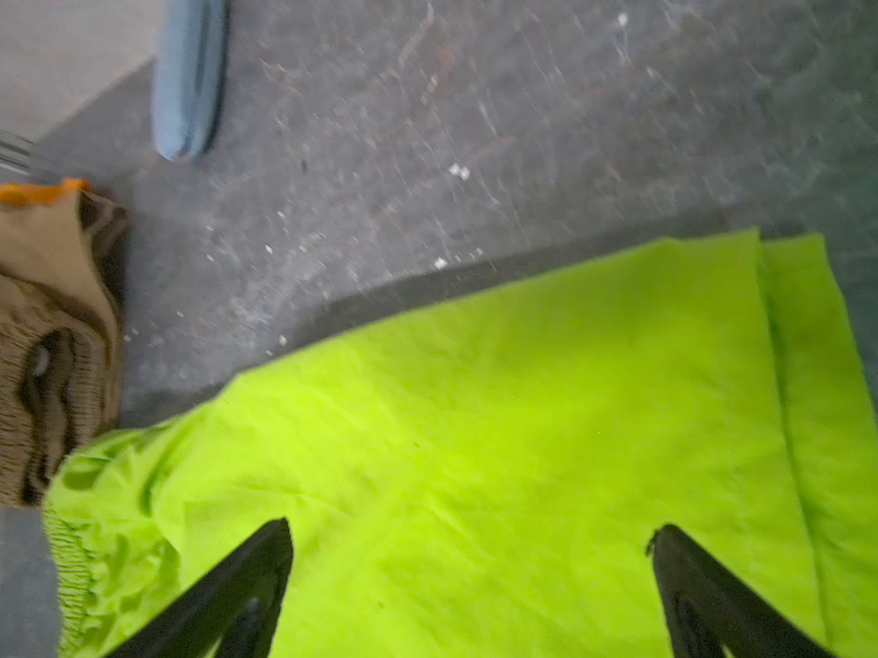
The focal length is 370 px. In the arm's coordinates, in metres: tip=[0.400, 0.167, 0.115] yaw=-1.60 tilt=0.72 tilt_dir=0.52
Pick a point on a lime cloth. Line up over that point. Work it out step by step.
Lime cloth: pixel (475, 448)
Where the gripper would land: (541, 470)
Offset right in the image ≈ -0.028 m
Offset up in the image ≈ 0.008 m
Image right, in the arm's axes = (cos(yaw), sin(yaw)) = (cos(-1.60), sin(-1.60)) = (-0.029, -1.000)
Image up, in the arm's axes = (-sin(yaw), cos(yaw)) = (1.000, -0.029)
Move = offset right × image right + offset up × image up = -0.028 × (-0.029, -1.000) + 0.008 × (1.000, -0.029) = (0.009, 0.028) m
Goal = tip + move = (0.400, 0.167) + (0.009, 0.028) = (0.409, 0.195) m
Distance to move = √(0.009² + 0.028²) = 0.029 m
Lined up already (within 0.02 m)? 0.029 ≥ 0.02, so no
